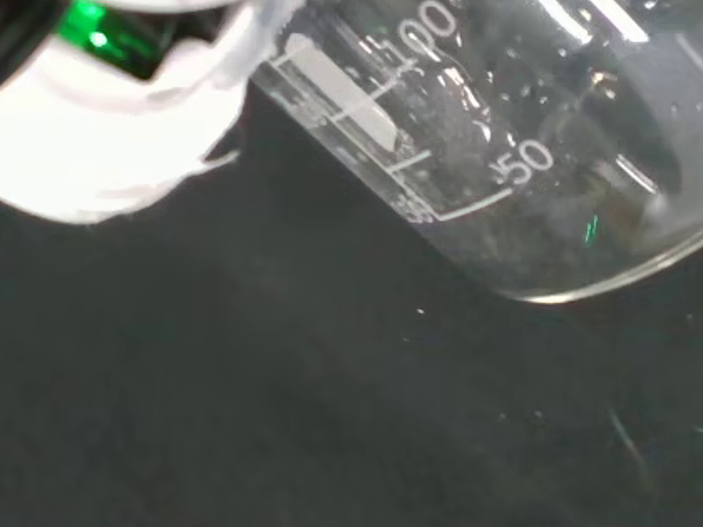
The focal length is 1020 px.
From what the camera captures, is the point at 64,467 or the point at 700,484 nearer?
the point at 64,467

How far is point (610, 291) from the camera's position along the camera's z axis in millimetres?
297

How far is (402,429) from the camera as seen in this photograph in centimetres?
27.5

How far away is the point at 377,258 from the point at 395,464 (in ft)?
0.18

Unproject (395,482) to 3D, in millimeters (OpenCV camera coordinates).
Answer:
(12, 58, 272)

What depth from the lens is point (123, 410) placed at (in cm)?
26.0

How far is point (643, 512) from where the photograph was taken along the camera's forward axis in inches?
11.24

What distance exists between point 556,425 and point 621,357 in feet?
0.09

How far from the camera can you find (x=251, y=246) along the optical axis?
0.28m

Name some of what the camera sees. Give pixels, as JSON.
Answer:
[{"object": "held beaker", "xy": [551, 92]}]

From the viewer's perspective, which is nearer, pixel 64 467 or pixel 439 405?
pixel 64 467

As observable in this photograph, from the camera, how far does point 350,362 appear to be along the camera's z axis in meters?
0.28

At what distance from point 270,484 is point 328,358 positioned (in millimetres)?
37

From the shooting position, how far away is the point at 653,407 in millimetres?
293

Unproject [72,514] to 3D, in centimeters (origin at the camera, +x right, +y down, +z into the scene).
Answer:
(-7.0, 6.3, 25.2)

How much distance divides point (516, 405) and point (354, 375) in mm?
46

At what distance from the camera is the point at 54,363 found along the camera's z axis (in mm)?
258
